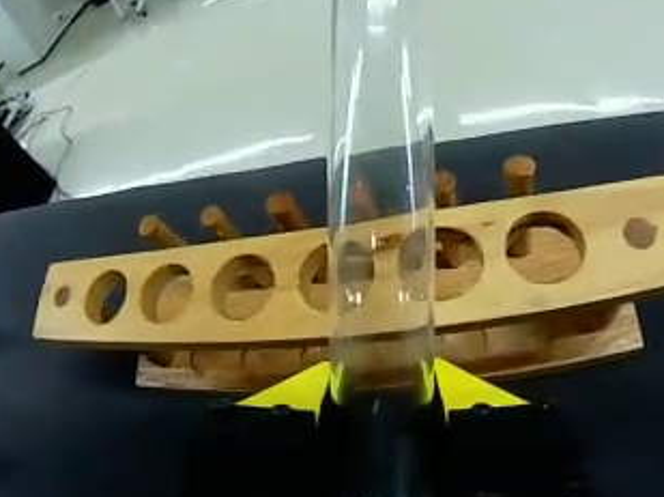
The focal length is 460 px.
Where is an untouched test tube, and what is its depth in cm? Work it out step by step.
Position in the image: (392, 63)
Edges: (331, 327), (432, 327)
Size in pixels = 432 - 331 = 101 px
True size ~ 2.5 cm
Depth = focal length * true size / size in pixels = 460 * 2.5 / 101 = 11.4 cm
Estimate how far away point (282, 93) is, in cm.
159.1
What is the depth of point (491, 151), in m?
0.245
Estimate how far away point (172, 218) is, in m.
0.262
